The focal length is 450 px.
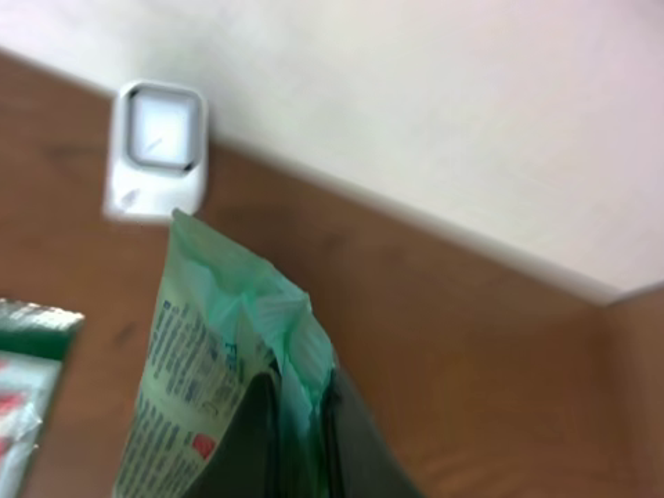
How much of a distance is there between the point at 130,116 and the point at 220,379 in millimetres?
393

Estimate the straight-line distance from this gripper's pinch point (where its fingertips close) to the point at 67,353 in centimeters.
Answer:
37.6

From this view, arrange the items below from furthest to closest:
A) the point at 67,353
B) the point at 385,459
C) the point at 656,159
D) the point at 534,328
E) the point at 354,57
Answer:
the point at 534,328 > the point at 656,159 > the point at 354,57 > the point at 67,353 > the point at 385,459

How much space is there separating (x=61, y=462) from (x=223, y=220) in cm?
28.4

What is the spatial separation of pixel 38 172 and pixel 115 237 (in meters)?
0.103

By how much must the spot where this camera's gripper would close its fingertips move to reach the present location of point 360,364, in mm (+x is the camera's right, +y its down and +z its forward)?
(40, 99, 432)

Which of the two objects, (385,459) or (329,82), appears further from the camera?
(329,82)

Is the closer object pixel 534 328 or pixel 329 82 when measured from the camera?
pixel 329 82

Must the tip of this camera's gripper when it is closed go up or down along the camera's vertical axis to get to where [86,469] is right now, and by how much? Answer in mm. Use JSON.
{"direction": "down", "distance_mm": 152}

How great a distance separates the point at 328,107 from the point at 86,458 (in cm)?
41.9

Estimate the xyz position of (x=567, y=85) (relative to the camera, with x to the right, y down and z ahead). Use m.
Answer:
(0.230, -0.161, 0.458)

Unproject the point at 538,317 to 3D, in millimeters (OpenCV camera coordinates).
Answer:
(311, 104, 707)

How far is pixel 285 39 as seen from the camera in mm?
435

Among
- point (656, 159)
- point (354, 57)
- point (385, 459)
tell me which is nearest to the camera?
point (385, 459)

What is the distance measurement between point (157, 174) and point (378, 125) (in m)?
0.255

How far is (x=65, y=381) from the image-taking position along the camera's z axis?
376 millimetres

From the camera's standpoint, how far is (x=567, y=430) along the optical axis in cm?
64.1

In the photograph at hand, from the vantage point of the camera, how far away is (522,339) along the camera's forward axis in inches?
26.45

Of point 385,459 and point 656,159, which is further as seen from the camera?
point 656,159

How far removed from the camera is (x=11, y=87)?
45.7 centimetres

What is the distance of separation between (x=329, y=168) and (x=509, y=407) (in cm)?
39.3

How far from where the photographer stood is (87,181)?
1.495ft

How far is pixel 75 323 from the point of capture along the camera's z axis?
39.7 cm

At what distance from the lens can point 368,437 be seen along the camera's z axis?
72 mm

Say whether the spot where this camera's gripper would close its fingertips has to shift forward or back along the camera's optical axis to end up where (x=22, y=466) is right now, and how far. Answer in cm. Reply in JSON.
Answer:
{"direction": "forward", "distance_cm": 24.2}

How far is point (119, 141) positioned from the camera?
0.414 m

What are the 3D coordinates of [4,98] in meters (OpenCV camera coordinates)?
(-0.350, -0.161, 0.448)
